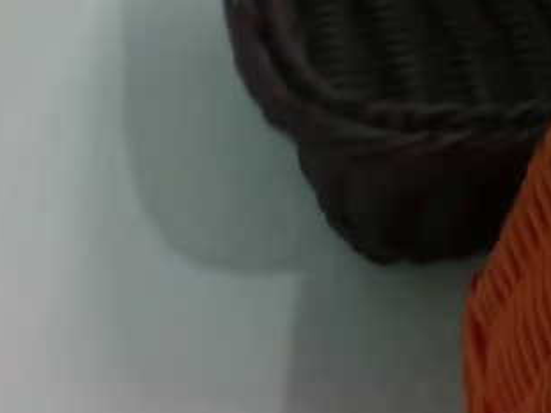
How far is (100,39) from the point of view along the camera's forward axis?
1.469 ft

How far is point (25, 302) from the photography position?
0.379 metres

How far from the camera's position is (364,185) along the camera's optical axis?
1.089 feet

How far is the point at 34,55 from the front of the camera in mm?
442

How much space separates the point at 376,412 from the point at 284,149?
0.113m

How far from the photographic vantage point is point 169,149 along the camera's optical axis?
416 millimetres

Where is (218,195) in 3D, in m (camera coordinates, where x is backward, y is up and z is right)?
(-0.404, 0.004, -0.021)

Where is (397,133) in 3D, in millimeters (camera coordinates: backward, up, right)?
(-291, 20, 33)

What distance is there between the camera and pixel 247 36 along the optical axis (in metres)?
0.309

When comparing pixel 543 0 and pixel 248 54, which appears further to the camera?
pixel 543 0

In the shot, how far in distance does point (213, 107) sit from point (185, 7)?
5.6 centimetres

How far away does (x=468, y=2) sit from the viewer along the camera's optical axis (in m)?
0.453

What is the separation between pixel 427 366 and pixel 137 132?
145 millimetres

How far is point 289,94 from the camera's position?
0.298 m

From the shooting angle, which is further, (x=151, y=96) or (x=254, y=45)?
(x=151, y=96)

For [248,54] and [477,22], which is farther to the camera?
[477,22]

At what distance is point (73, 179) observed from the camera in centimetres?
40.8

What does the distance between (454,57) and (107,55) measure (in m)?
0.141

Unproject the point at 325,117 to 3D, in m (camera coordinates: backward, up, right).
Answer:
(-0.293, 0.024, 0.013)

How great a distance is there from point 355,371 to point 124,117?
13.8 cm

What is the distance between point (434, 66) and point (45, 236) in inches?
6.45
